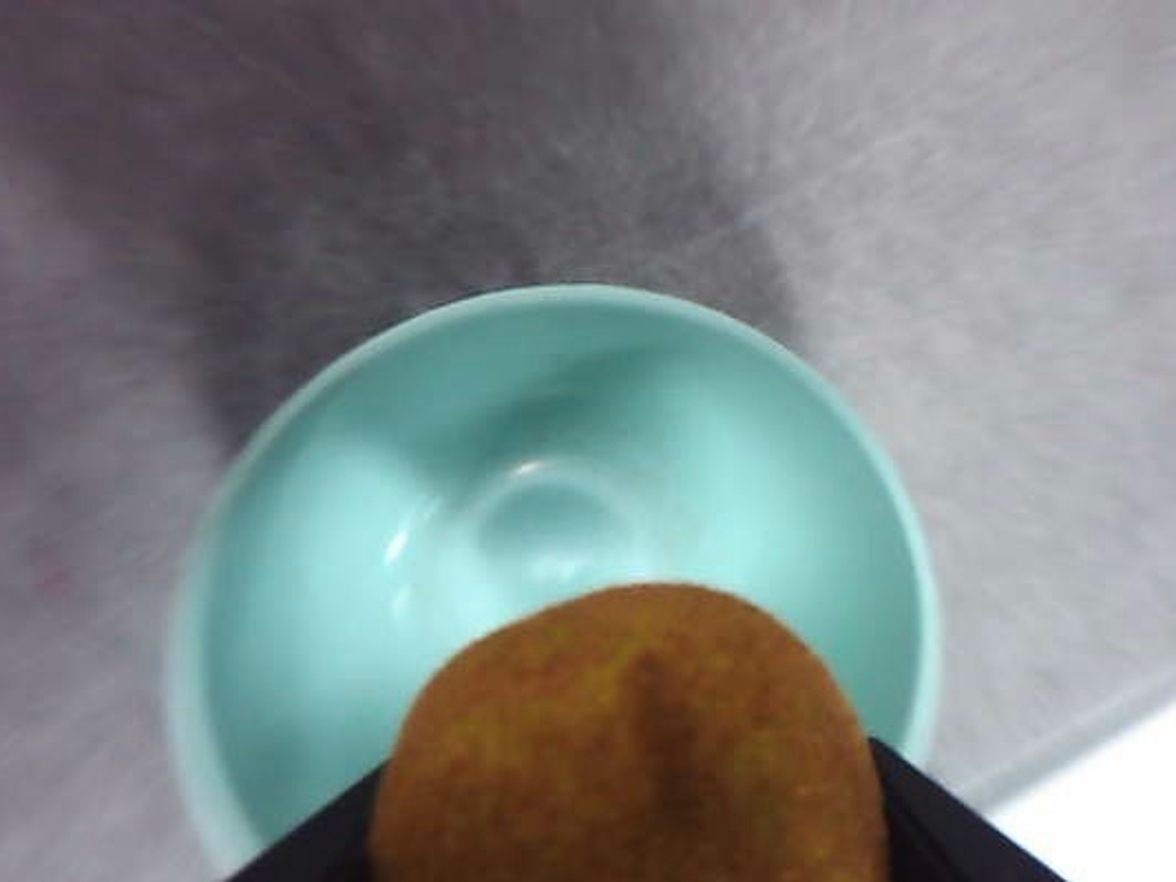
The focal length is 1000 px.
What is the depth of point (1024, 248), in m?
0.219
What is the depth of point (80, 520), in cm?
19.8
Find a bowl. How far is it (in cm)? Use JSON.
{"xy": [531, 447], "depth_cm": 19.9}
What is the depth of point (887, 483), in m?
0.165
